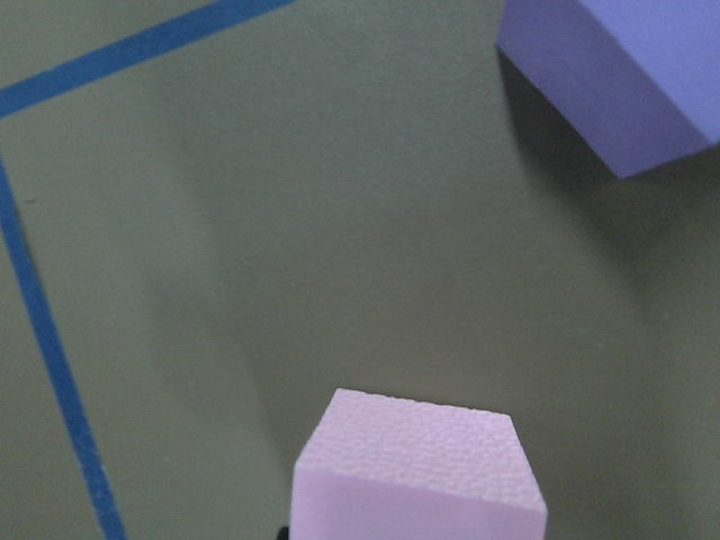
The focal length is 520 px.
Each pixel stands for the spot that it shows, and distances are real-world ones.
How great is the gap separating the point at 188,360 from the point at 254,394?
1.11 inches

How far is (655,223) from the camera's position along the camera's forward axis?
16.8 cm

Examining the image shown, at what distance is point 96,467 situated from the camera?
0.20 metres

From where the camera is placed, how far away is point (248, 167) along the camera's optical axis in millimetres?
186

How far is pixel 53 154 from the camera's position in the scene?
19.4 cm

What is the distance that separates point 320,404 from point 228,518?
0.06 metres

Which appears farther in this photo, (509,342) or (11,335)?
(11,335)

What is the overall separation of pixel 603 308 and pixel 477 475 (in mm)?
76

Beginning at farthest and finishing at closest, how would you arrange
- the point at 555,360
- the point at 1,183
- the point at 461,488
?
the point at 1,183, the point at 555,360, the point at 461,488

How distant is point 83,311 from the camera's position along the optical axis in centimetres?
19.8

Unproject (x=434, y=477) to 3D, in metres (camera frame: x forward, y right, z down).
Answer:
(0.128, 0.018, 0.052)

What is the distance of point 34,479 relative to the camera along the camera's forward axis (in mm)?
207

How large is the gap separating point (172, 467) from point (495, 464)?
12.6 cm

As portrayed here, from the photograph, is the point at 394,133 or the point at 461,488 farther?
the point at 394,133

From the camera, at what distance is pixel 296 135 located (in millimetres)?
183

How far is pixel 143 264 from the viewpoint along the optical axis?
19.4cm

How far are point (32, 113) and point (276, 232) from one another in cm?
10.4

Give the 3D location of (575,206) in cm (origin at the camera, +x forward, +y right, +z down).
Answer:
(17.1, 7.1, -2.0)

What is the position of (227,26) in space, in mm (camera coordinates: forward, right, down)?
(182, -46, -85)

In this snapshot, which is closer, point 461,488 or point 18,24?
point 461,488

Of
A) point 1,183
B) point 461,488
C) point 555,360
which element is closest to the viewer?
point 461,488

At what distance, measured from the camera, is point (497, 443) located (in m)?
0.15

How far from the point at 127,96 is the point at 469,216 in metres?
0.13
